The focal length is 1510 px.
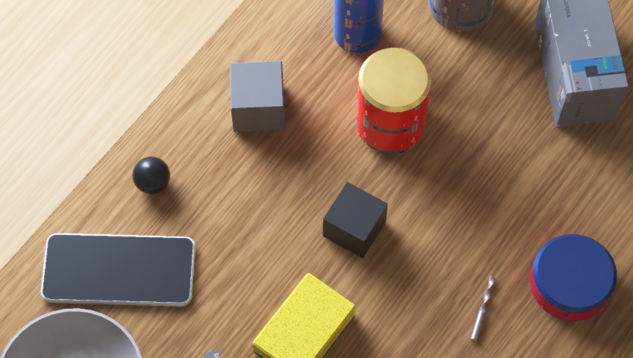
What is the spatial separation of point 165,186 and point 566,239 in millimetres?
419

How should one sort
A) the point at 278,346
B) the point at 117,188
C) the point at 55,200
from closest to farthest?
the point at 278,346 < the point at 117,188 < the point at 55,200

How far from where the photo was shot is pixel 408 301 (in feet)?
5.09

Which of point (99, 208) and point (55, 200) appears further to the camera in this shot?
point (55, 200)

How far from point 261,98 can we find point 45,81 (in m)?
0.85

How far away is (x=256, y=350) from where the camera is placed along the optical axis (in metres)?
1.51

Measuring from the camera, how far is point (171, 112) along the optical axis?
5.386ft

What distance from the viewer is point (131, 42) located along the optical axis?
2.38m

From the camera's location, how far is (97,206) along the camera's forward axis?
5.240ft

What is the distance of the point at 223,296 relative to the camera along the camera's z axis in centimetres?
155.6

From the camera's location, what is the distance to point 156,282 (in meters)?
1.55

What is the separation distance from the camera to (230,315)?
5.077ft

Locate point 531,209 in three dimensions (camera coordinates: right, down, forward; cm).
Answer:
(22.6, 3.2, 159.4)

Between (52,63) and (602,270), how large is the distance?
3.702 feet

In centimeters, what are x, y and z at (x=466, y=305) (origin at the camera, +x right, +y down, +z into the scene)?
(15.4, 13.0, 155.1)

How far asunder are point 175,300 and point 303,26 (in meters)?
0.35

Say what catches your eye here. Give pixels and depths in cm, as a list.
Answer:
- block (354, 219): 153.8 cm

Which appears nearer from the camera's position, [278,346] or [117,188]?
[278,346]
